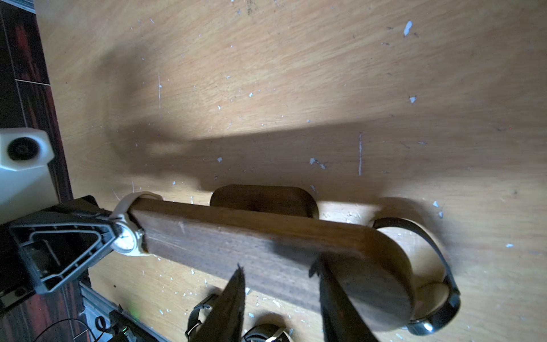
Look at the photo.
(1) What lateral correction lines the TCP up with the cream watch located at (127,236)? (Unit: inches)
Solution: Roughly 5.3 inches to the left.
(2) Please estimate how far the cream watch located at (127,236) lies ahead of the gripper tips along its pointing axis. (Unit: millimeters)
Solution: 64 millimeters along the approach axis.
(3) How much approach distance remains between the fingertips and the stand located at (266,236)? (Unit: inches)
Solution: Looks like 0.5 inches.
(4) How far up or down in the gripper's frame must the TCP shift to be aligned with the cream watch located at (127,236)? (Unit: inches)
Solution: Shift 1.5 inches down.
